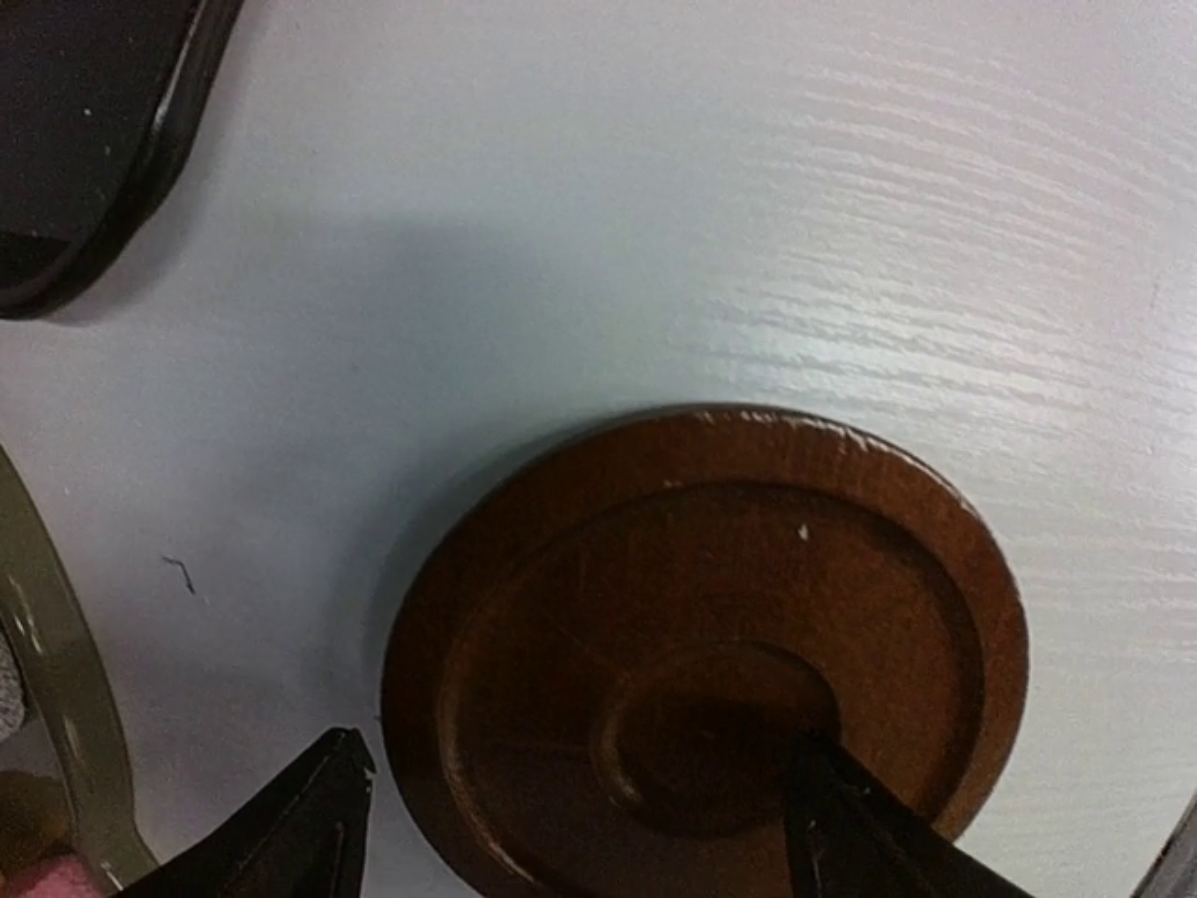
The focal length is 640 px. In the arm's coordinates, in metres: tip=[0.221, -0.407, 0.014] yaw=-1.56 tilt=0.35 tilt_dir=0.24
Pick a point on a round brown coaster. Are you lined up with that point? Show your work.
Round brown coaster: at (704, 584)
Spot straight below the gripper: (578, 765)
Gap right in the picture ≈ 0.018 m
Gap up in the picture ≈ 0.033 m
Picture right, in the arm's axes = (cos(yaw), sin(yaw)) = (cos(-1.56), sin(-1.56)) = (0.011, -1.000)
Picture up, in the arm's axes = (-sin(yaw), cos(yaw)) = (1.000, 0.011)
Move = gap right * picture right + gap up * picture up = 0.018 * (0.011, -1.000) + 0.033 * (1.000, 0.011) = (0.033, -0.018) m
New position = tip + move = (0.221, -0.407) + (0.033, -0.018) = (0.254, -0.425) m
Length of the move = sqrt(0.033^2 + (-0.018)^2) = 0.038 m
Lined up (within 0.02 m)? 0.038 >= 0.02, so no
